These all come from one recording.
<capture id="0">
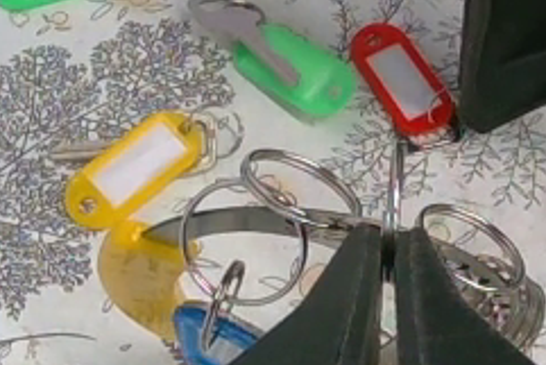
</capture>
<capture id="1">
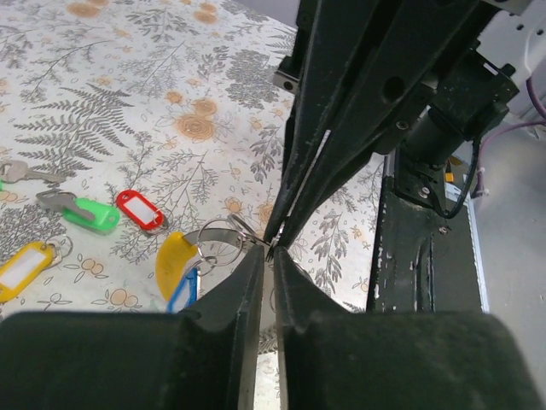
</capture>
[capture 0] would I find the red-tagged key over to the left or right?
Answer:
right
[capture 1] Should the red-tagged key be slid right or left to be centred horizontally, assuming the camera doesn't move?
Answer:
right
